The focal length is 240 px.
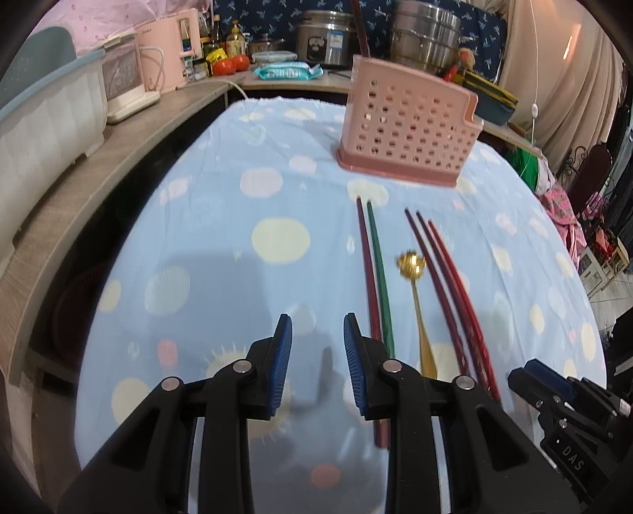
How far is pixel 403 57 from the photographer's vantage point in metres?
0.60

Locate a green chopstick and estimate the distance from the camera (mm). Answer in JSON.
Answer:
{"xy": [380, 276], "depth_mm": 202}

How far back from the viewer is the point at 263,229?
22.3 cm

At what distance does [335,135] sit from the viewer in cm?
36.0

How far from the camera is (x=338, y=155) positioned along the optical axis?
12.26 inches

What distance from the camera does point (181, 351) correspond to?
0.485ft

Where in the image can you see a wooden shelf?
(79, 189)

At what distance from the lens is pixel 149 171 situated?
28.4 centimetres

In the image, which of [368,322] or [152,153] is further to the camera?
[152,153]

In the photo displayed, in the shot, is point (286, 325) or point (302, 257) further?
point (302, 257)

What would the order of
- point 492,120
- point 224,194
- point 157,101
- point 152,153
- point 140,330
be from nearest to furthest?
point 140,330 < point 224,194 < point 152,153 < point 157,101 < point 492,120

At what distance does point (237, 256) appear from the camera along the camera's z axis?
20.2 cm

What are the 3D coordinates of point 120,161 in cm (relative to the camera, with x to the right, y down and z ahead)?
(-26.0, -12.6, 22.4)

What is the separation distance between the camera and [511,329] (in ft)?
0.58

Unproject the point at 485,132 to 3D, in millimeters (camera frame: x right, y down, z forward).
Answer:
(586, -431, 613)

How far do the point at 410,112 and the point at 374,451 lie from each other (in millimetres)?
321

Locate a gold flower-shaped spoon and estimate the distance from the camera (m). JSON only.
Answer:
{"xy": [415, 300], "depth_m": 0.193}

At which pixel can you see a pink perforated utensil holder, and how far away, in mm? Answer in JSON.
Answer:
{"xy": [407, 122], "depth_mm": 239}

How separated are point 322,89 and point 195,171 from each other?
0.47 metres

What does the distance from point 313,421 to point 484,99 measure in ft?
3.15

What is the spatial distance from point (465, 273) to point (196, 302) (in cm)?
24.9
